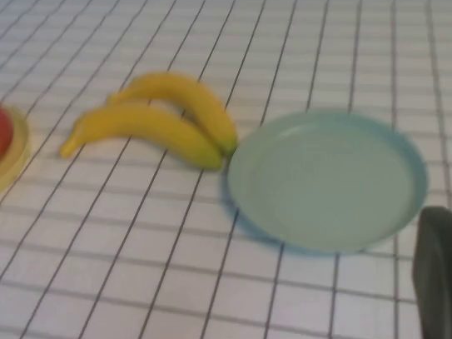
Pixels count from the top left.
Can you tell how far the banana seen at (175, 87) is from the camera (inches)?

23.9 inches

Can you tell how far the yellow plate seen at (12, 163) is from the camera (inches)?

21.2 inches

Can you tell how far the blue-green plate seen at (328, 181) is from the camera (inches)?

20.3 inches

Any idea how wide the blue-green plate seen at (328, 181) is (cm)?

19.7 centimeters

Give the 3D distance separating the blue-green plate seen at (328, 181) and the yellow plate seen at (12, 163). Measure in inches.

13.1 inches

